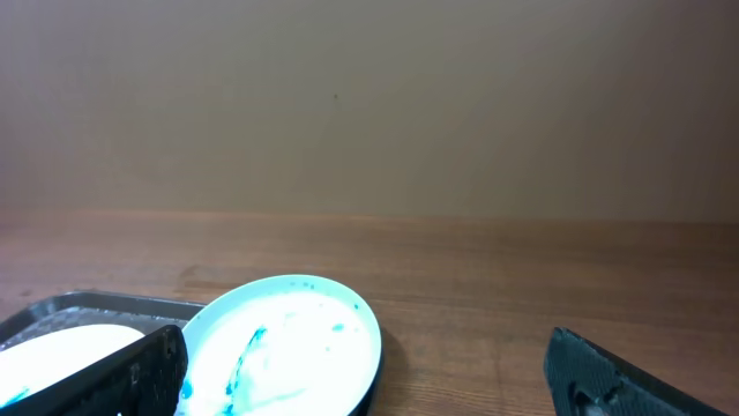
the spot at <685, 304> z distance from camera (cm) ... 39.8
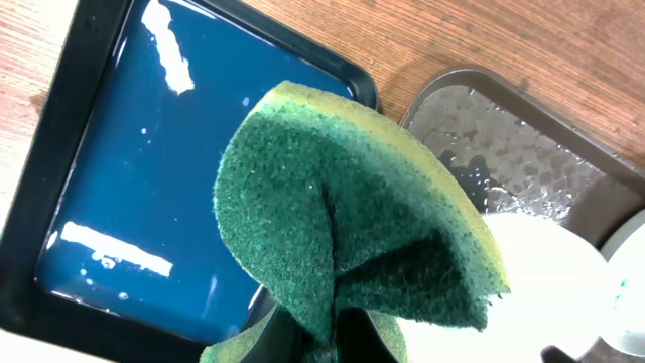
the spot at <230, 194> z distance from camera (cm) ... 7.8
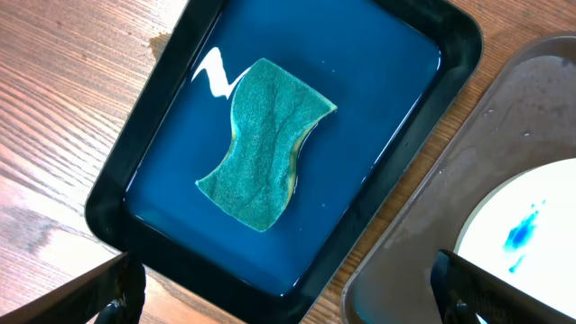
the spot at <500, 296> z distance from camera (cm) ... 6.6
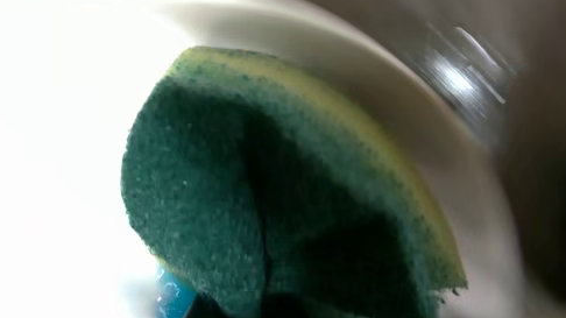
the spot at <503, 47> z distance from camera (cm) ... 11.0
